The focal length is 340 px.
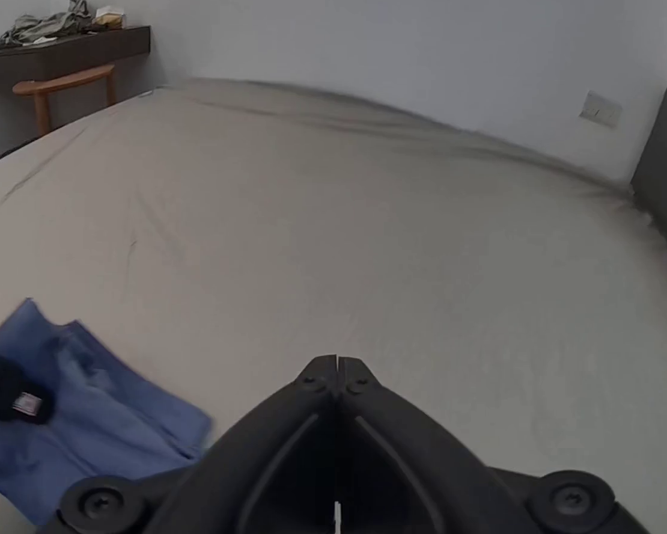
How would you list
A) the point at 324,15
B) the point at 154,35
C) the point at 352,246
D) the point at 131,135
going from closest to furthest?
the point at 352,246, the point at 131,135, the point at 324,15, the point at 154,35

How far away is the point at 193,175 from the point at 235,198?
13.1 cm

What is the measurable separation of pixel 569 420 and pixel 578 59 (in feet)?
4.018

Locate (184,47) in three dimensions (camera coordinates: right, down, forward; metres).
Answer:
(-0.688, -0.972, 1.239)

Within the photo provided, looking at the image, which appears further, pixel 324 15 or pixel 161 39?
pixel 161 39

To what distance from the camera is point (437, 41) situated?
100.0 centimetres

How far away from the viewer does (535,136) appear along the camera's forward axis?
3.633 feet

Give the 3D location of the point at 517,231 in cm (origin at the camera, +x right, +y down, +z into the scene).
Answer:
(39.5, -6.7, 66.6)

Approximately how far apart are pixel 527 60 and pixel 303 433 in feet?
4.439

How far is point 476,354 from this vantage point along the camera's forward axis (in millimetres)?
423

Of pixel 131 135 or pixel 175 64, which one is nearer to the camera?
pixel 131 135

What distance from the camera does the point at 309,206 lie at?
2.057ft

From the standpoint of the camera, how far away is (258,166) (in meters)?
0.724

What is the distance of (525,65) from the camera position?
0.956 m

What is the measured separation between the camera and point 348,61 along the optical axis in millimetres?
1130

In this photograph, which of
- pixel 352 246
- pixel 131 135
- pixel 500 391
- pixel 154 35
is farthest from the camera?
pixel 154 35

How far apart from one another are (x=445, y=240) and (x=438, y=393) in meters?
0.312

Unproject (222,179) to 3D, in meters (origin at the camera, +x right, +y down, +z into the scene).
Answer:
(-0.228, -0.175, 0.661)

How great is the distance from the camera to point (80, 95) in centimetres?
146.8

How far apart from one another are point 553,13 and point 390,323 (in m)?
1.222

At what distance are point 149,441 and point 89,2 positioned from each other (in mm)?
2134

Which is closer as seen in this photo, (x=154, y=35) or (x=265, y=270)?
(x=265, y=270)

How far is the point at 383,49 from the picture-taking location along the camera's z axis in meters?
1.069
